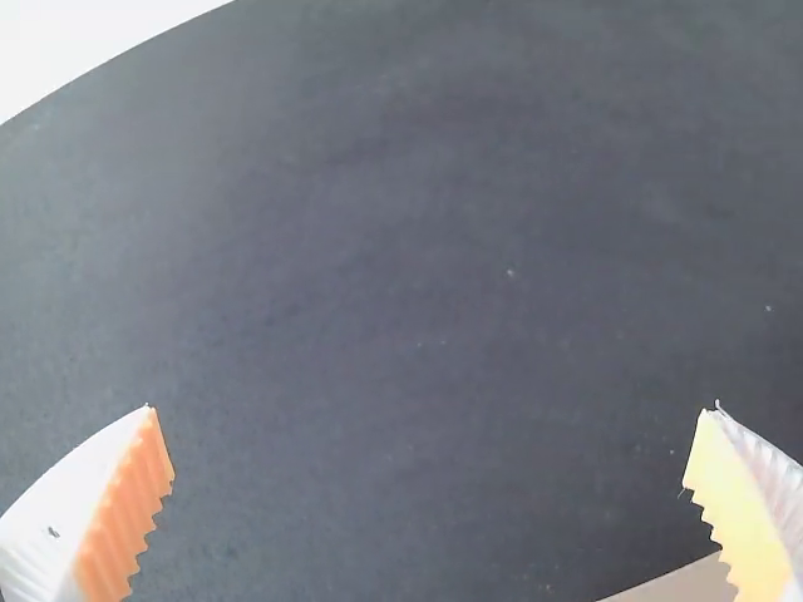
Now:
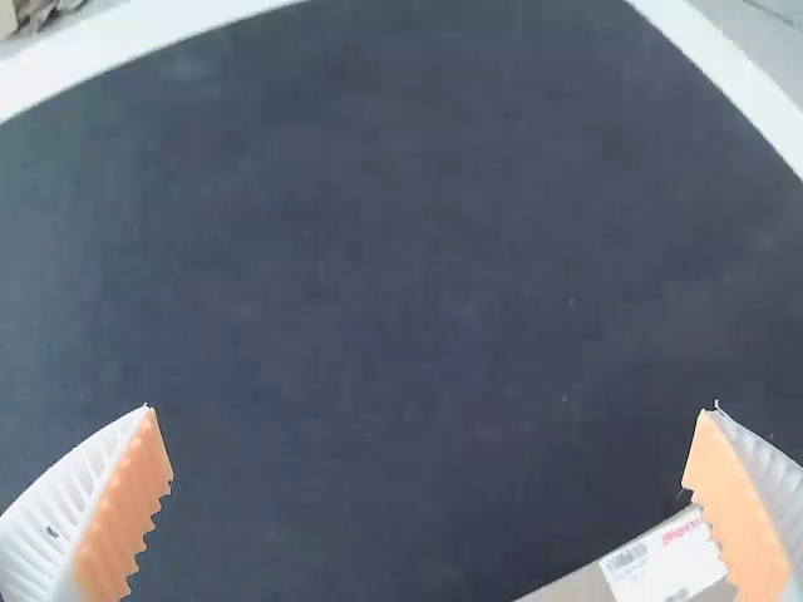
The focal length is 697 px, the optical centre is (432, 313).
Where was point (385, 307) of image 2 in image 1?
[575, 215]
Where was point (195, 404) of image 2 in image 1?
[341, 324]
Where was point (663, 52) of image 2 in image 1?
out of view
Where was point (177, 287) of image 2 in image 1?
[330, 193]
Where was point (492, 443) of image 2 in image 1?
[695, 380]
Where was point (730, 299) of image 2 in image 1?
out of view
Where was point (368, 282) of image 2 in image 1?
[555, 187]
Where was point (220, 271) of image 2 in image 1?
[381, 175]
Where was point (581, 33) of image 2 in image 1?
out of view
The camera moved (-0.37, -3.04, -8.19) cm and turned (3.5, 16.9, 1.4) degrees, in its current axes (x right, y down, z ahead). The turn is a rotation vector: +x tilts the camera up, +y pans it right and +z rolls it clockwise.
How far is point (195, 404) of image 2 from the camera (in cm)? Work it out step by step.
Match in image 1: (341, 324)
Lens distortion: too large to triangulate
Estimated depth ~ 45.4 cm
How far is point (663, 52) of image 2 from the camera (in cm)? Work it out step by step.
Match in image 1: out of view, so can't triangulate
Estimated depth ~ 69.3 cm
